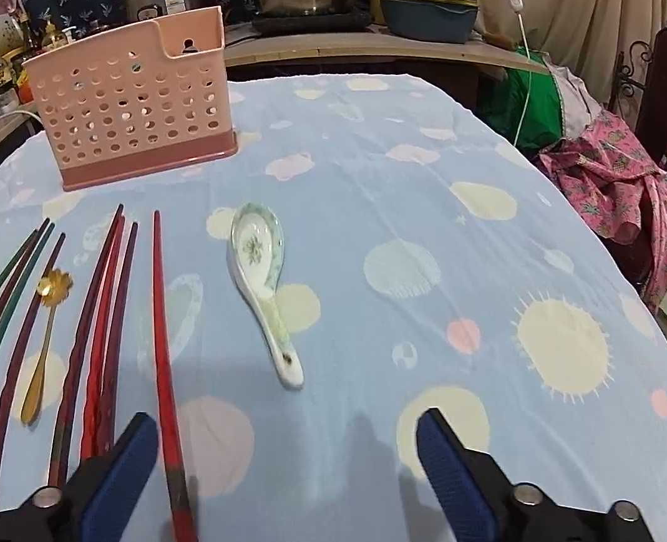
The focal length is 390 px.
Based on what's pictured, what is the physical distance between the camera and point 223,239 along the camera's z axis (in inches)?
9.84

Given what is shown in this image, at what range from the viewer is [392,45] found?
26.37 inches

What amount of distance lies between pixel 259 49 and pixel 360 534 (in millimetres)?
781

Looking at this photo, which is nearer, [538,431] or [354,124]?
[538,431]

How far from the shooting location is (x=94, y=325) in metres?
0.199

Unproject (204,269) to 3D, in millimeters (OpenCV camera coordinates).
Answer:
(-79, -2, 230)

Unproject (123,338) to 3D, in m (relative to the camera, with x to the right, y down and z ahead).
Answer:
(-0.116, 0.036, 0.190)

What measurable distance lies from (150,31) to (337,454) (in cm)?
33.2

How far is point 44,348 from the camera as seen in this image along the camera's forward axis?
18.4 centimetres

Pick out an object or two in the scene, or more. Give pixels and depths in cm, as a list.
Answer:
- ceramic spoon [264, 284]: 21.9 cm
- red chopstick [168, 378]: 17.2 cm
- blue cloth [411, 209]: 27.1 cm
- holder [136, 103]: 28.8 cm

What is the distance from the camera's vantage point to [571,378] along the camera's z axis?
17.3 centimetres

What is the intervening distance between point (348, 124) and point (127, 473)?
382 millimetres

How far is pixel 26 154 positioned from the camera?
417 mm

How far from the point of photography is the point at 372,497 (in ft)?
0.444

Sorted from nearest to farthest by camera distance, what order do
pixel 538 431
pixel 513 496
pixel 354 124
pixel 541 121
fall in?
1. pixel 513 496
2. pixel 538 431
3. pixel 354 124
4. pixel 541 121

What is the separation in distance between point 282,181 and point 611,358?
263 millimetres

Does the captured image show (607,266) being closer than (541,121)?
Yes

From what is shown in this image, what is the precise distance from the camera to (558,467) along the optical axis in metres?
0.140
